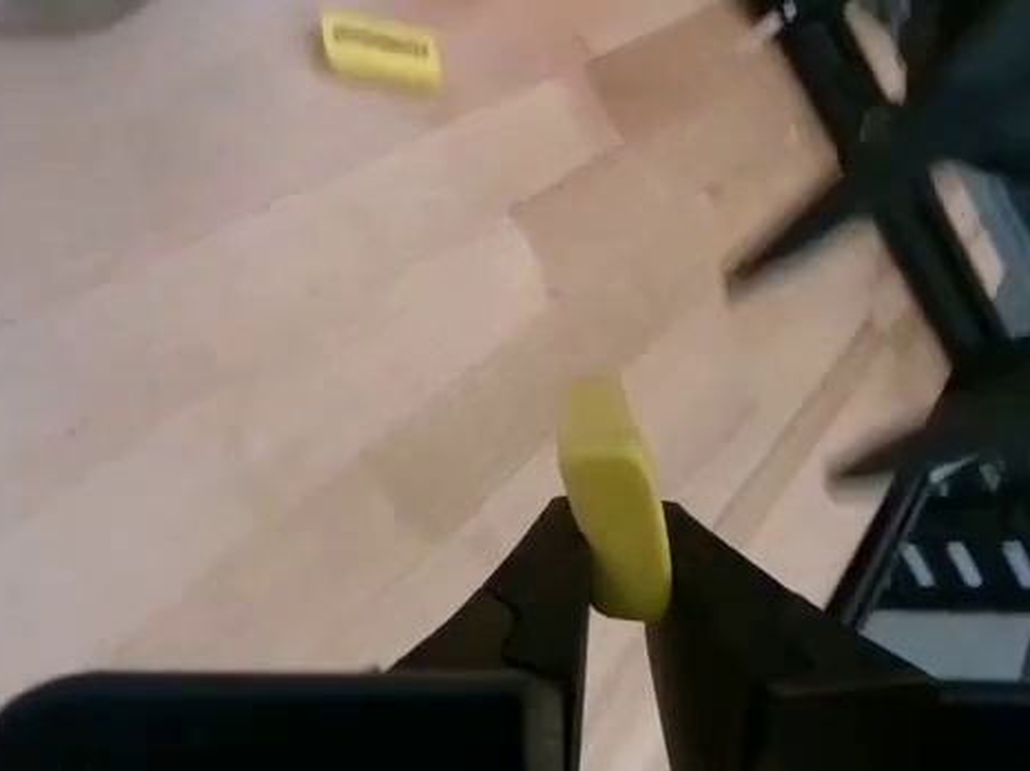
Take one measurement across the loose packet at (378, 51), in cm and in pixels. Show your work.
Actual size ≈ 5.4 cm
Endpoints: (319, 37), (442, 66)
Apparent size = √((442 − 319)² + (66 − 37)²) = 126 px
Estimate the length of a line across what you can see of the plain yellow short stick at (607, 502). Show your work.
Actual size ≈ 1.0 cm
Endpoints: (572, 511), (655, 490)
Apparent size = √((655 − 572)² + (511 − 490)²) = 86 px
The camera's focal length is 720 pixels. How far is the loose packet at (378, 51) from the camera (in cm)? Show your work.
Distance = focal length × actual size / apparent size = 720 × 5.4 / 126 = 30.9 cm
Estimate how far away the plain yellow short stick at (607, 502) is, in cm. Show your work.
Distance = focal length × actual size / apparent size = 720 × 1.0 / 86 = 8.4 cm
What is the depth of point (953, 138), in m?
0.13
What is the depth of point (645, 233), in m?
0.39
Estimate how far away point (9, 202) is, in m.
0.22
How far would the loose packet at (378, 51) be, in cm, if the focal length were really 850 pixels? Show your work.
Distance = focal length × actual size / apparent size = 850 × 5.4 / 126 = 36.4 cm
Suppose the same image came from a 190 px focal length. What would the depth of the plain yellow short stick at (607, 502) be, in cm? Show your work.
Distance = focal length × actual size / apparent size = 190 × 1.0 / 86 = 2.2 cm
